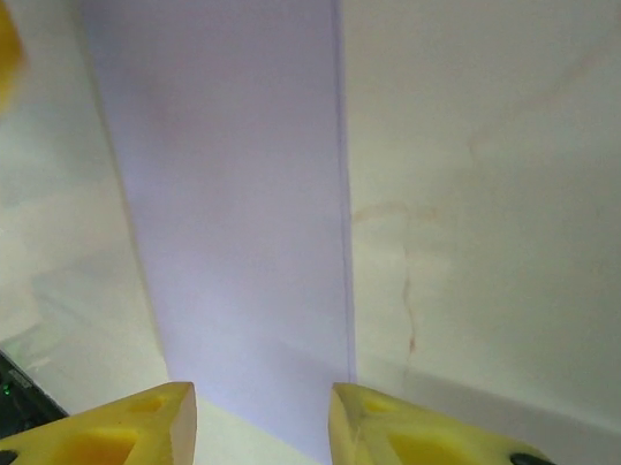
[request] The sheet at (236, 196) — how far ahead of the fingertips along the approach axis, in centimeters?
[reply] Around 5.8 centimeters
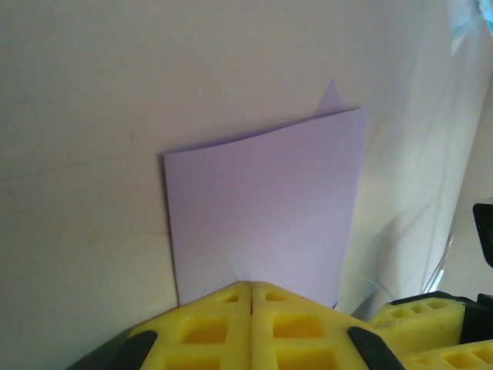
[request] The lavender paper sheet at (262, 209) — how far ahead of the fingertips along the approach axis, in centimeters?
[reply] Around 1.2 centimeters
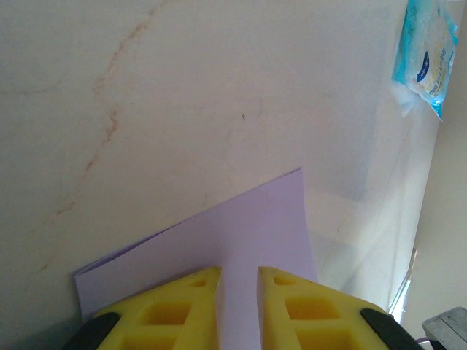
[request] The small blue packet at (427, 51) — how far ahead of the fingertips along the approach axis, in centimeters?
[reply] Around 18.3 centimeters
